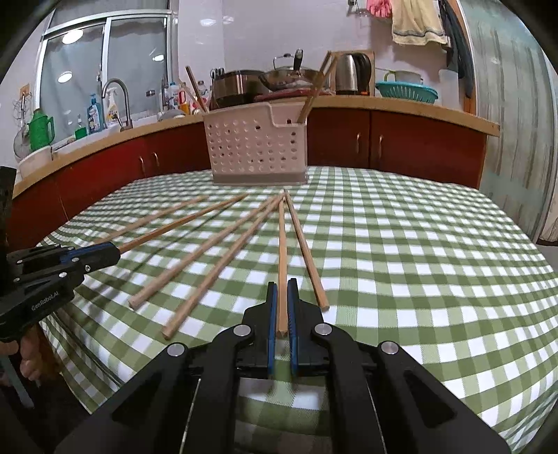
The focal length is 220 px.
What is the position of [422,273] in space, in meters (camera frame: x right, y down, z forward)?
(0.122, 0.033, 0.154)

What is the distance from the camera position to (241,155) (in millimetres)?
351

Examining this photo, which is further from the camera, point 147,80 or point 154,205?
point 147,80

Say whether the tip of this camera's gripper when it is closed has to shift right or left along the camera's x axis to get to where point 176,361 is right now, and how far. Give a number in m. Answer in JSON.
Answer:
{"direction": "left", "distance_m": 0.035}

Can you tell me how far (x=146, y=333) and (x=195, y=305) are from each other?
4.6cm

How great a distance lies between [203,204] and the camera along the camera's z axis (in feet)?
1.05

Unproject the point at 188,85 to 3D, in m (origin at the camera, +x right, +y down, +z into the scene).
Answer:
(-0.595, -0.967, 1.028)

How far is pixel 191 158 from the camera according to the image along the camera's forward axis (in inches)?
34.04

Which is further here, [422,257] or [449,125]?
[449,125]

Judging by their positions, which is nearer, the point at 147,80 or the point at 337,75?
the point at 337,75

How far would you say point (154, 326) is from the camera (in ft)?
0.42

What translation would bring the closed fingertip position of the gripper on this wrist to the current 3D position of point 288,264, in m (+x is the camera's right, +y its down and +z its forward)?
(0.006, -0.012, 0.054)

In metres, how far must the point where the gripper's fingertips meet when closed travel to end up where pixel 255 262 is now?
0.06

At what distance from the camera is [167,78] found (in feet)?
3.64

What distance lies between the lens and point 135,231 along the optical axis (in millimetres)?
260

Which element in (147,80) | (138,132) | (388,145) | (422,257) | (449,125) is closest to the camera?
(422,257)

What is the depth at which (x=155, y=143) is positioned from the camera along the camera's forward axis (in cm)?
69.5

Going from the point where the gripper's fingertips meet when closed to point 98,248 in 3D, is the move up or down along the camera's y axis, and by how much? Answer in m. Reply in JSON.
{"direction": "up", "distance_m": 0.025}

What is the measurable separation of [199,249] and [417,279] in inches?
8.01

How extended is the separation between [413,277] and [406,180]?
298 mm

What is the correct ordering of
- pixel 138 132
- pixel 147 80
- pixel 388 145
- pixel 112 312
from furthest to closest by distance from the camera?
pixel 147 80 > pixel 138 132 > pixel 388 145 > pixel 112 312

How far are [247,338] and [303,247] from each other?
0.13 metres

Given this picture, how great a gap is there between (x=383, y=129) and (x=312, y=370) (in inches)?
25.88

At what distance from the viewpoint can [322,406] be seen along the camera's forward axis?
8.0 cm

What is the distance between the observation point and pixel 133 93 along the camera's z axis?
3.265 ft

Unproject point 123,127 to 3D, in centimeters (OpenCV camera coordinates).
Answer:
(-87.8, -60.1, 84.1)

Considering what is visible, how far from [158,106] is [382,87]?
1373 millimetres
